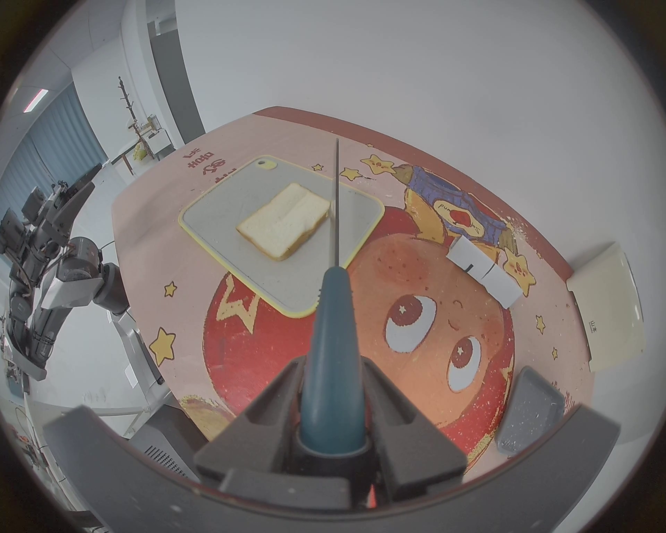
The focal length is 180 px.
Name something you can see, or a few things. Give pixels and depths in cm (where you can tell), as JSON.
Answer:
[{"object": "bread", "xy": [282, 220], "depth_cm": 20.9}, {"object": "small dark grey tray", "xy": [530, 408]}, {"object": "white card", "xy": [484, 268], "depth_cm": 18.3}, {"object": "knife", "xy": [332, 347]}]

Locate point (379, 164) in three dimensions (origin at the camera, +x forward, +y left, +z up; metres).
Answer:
(0.308, -0.088, 0.194)

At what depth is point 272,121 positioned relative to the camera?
407mm

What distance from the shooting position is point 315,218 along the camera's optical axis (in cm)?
21.2

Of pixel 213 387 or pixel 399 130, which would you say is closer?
pixel 213 387

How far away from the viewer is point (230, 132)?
374 millimetres

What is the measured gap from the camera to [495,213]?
275 mm

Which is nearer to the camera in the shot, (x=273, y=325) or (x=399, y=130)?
(x=273, y=325)

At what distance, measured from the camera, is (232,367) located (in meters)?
0.143

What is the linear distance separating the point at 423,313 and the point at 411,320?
0.056 feet

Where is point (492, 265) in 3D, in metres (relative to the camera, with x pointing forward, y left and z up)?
(0.177, -0.197, 0.002)

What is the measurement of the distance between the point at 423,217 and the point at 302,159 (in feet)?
0.759

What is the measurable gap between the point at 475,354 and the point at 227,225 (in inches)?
13.44

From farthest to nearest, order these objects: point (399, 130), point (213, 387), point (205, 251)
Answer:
1. point (399, 130)
2. point (205, 251)
3. point (213, 387)

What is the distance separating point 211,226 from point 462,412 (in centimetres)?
37.2

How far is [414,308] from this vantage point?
0.180m

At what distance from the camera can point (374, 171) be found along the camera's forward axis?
0.294m

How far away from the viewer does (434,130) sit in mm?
308
